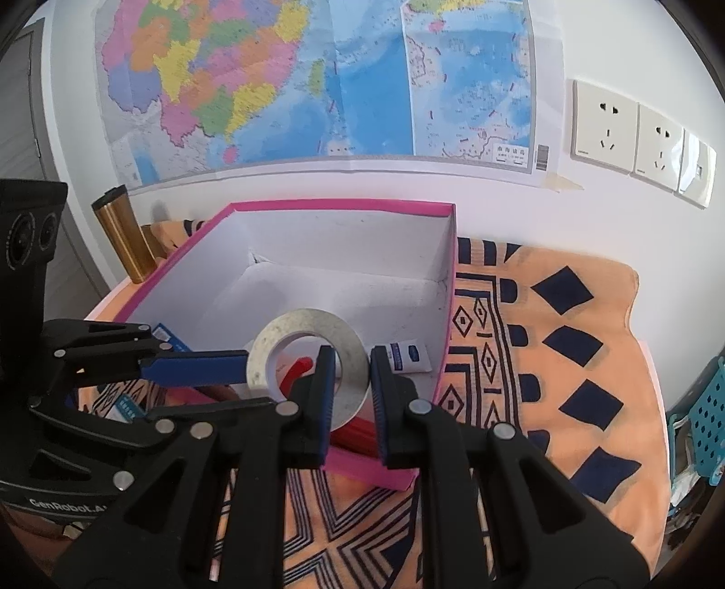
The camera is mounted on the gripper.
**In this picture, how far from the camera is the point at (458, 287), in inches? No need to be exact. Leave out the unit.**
12

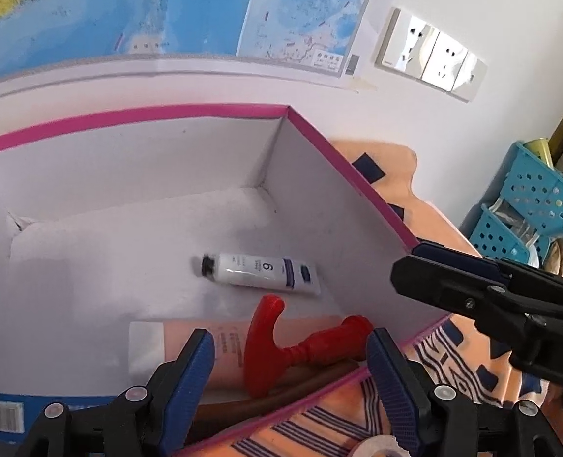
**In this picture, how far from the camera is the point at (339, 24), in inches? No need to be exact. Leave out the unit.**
11

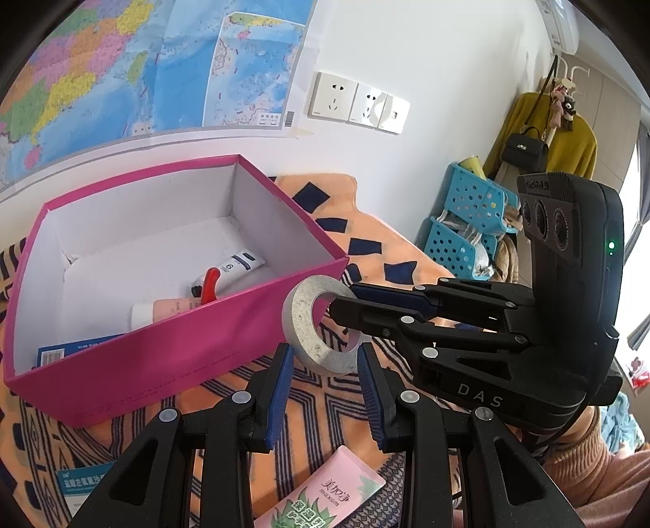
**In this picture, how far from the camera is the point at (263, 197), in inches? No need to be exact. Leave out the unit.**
11

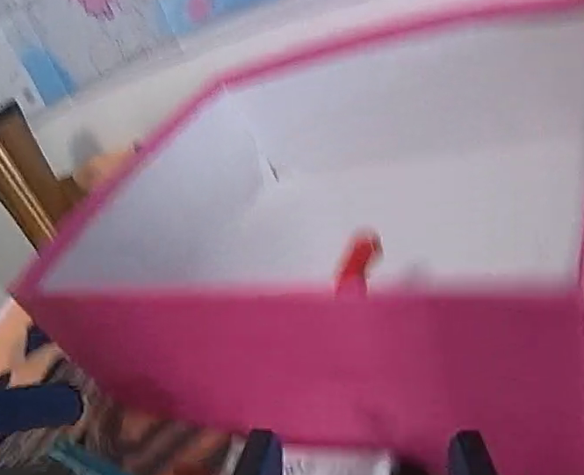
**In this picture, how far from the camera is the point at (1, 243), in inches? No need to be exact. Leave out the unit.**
47

